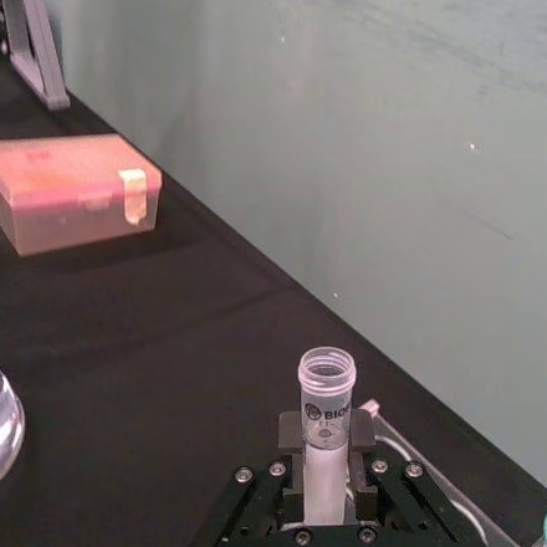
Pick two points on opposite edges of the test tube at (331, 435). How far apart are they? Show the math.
Actual size ~ 1.3 cm
Endpoints: (303, 435), (348, 435)
Size in pixels = 348 - 303 = 45 px
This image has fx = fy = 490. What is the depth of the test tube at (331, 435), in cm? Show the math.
Distance = focal length * actual size / size in pixels = 490 * 1.3 / 45 = 14.2 cm
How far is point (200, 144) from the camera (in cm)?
105.2
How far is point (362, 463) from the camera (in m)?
0.144
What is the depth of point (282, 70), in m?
0.831
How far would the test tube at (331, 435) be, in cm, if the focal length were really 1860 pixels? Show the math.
Distance = focal length * actual size / size in pixels = 1860 * 1.3 / 45 = 53.7 cm
